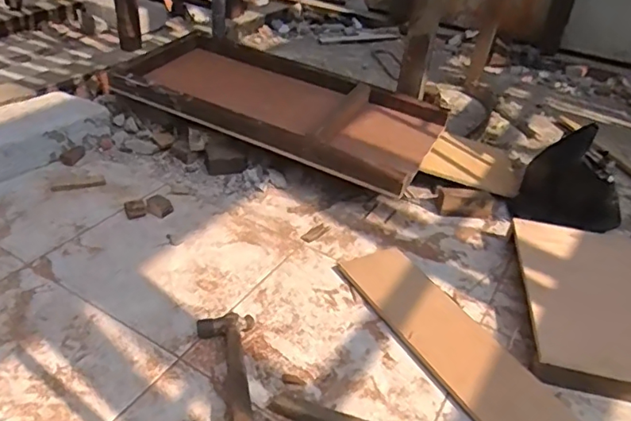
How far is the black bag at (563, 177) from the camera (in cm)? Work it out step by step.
Endpoints: (506, 203), (619, 202)
True size ≈ 25.8 cm
Size in pixels = √((619 - 506)² + (203 - 202)²) = 113 px
Focal length ≈ 530 px
Distance from the camera = focal length · true size / size in pixels = 530 · 25.8 / 113 = 121.0 cm
